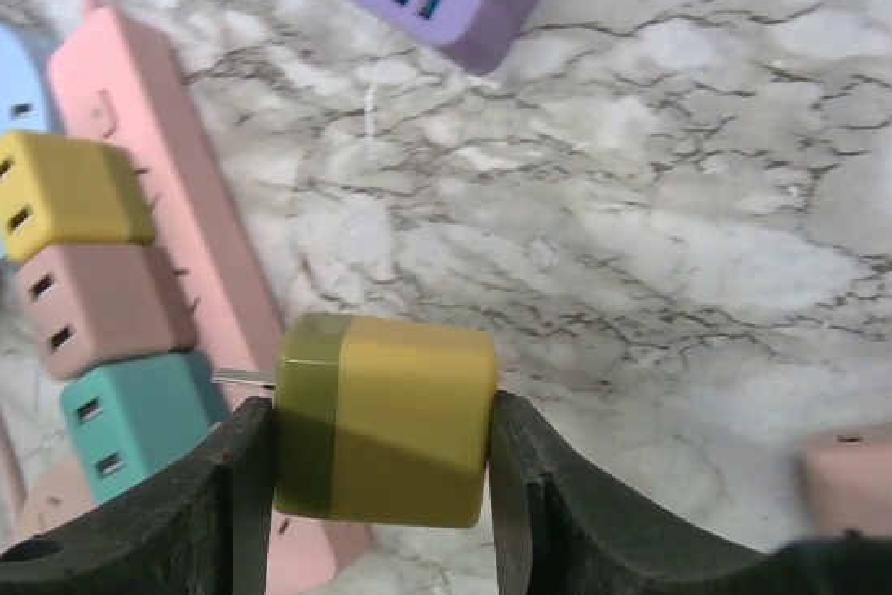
Operator: Holding the camera still, in which sideways direction must the long pink power strip at (x=119, y=93) be moved to be centred in the image?
Robot: right
Operator: When the long pink power strip at (x=119, y=93) is moved to the plug at (x=97, y=289), is the motion up or down in the image?
Robot: down
Operator: Does the plug at (x=97, y=289) come in narrower than 7.2 cm? Yes or no?
Robot: yes
